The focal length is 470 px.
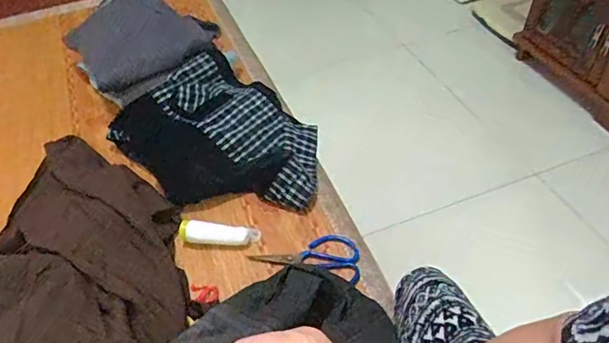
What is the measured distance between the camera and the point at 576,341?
1.102ft

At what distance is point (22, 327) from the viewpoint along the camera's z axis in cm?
61.4

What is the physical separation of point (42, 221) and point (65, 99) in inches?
18.03

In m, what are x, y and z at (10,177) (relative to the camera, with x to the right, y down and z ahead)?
(-0.609, 0.012, 0.951)

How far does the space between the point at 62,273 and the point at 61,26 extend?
94.3cm

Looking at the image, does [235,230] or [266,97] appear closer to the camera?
[235,230]

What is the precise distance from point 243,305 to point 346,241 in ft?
0.769

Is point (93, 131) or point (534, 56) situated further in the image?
point (534, 56)

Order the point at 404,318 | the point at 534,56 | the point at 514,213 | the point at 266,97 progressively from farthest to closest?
the point at 534,56, the point at 514,213, the point at 266,97, the point at 404,318

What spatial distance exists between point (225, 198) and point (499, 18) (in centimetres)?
163.7

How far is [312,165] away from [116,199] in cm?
37.1

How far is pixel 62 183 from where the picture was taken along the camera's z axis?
86.3cm

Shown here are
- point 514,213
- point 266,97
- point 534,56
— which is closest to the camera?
point 266,97

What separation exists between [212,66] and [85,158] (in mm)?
323

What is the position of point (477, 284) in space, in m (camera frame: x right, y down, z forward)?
(0.631, 0.414, 1.740)

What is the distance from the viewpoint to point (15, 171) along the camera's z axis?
3.151ft

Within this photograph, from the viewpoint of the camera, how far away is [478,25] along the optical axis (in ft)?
6.776

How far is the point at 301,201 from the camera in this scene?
0.860m

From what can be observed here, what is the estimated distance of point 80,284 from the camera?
658 millimetres

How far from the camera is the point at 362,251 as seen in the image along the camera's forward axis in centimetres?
82.3

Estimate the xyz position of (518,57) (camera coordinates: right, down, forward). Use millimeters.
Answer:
(853, -455, 1914)

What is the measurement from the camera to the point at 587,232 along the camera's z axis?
1.571m

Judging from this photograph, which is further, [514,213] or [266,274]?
[514,213]
